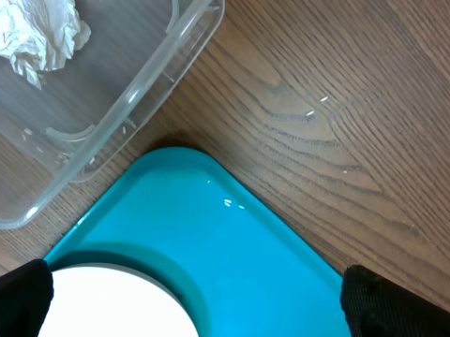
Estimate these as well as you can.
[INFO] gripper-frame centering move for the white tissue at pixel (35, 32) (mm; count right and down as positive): (-101, -66)
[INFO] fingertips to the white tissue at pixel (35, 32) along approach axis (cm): 13
